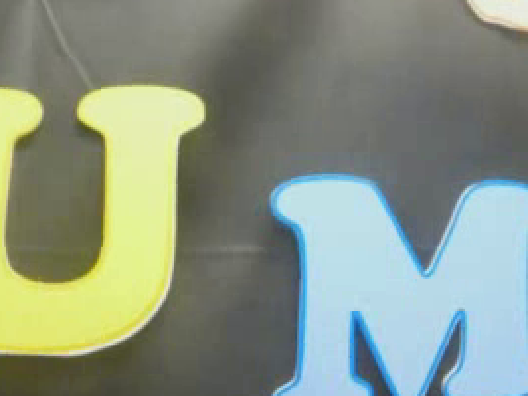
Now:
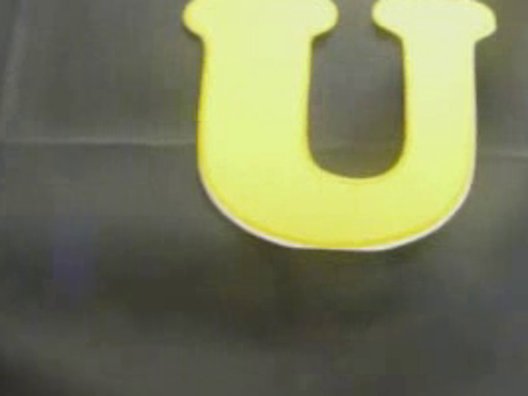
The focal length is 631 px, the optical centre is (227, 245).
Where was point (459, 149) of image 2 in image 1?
[158, 250]
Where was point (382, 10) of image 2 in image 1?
[88, 107]
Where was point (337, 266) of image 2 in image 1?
[45, 370]
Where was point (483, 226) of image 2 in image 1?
[200, 324]
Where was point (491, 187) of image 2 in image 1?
[206, 284]
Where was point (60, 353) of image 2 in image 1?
out of view
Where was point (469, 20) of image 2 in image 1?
[177, 112]
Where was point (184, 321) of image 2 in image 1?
out of view
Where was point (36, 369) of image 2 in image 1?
out of view
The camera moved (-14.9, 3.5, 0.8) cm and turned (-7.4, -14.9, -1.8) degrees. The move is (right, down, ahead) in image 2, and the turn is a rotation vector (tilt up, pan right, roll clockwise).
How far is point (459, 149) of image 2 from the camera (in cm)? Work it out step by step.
In image 1: (158, 250)
Lens distortion: too large to triangulate
Estimated depth ≈ 65.6 cm
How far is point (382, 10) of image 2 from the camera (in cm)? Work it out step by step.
In image 1: (88, 107)
Lens distortion: too large to triangulate
Estimated depth ≈ 66.8 cm
